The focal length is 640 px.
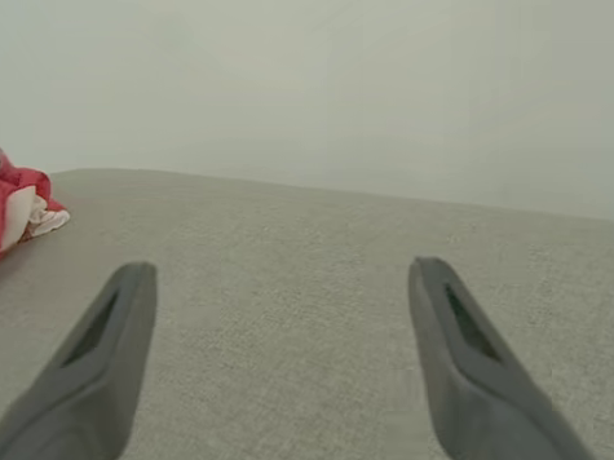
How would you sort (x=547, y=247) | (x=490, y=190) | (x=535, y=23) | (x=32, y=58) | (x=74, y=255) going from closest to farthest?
(x=547, y=247), (x=74, y=255), (x=535, y=23), (x=490, y=190), (x=32, y=58)

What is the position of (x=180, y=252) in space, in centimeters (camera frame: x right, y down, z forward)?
(-7.9, 1.4, 39.5)

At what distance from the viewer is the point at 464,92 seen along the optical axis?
0.567 meters

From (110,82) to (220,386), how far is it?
0.623m

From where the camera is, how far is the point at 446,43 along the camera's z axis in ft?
1.822

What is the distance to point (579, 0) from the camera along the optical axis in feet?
1.597

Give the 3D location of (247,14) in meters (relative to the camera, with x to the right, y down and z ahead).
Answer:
(-0.062, -0.222, 0.650)

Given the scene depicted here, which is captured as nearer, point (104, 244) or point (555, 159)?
point (104, 244)

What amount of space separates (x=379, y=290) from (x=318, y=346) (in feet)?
0.180

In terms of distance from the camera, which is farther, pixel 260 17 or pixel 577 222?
pixel 260 17

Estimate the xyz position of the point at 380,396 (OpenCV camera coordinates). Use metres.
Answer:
(0.029, 0.067, 0.258)

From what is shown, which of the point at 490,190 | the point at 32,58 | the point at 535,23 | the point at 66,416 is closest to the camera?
the point at 66,416

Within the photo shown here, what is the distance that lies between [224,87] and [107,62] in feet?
0.604

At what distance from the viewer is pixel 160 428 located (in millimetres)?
259

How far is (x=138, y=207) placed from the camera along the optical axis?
0.483 m

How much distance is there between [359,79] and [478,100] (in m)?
0.118

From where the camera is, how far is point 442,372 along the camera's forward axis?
0.288 feet

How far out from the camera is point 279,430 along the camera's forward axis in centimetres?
25.0

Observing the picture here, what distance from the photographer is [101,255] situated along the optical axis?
413mm

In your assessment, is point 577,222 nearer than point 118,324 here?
No

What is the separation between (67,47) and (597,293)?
2.398ft

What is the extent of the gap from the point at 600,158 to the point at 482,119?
0.340 ft

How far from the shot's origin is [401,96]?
601 millimetres
